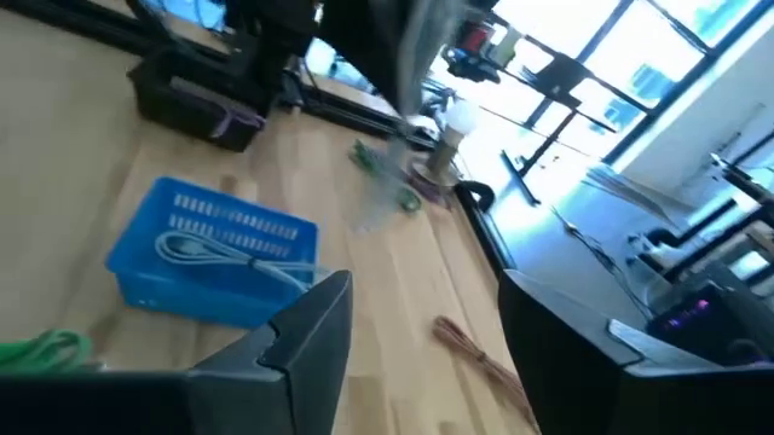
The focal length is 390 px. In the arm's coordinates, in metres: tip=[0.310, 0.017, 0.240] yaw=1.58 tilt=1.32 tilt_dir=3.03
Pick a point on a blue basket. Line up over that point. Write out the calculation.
Blue basket: at (146, 280)
Where the gripper would land: below the image
Error right in the image ≈ -0.121 m
Error up in the image ≈ 0.129 m
Image right, in the arm's axes = (cos(yaw), sin(yaw)) = (cos(1.58), sin(1.58)) = (-0.009, 1.000)
Image up, in the arm's axes = (-sin(yaw), cos(yaw)) = (-1.000, -0.009)
Move = error right × image right + error up × image up = -0.121 × (-0.009, 1.000) + 0.129 × (-1.000, -0.009) = (-0.128, -0.122) m
New position = tip + move = (0.310, 0.017) + (-0.128, -0.122) = (0.182, -0.105) m
Distance to move = √((-0.128)² + (-0.122)²) = 0.177 m
Lined up to begin with (within 0.02 m)? 0.177 ≥ 0.02, so no
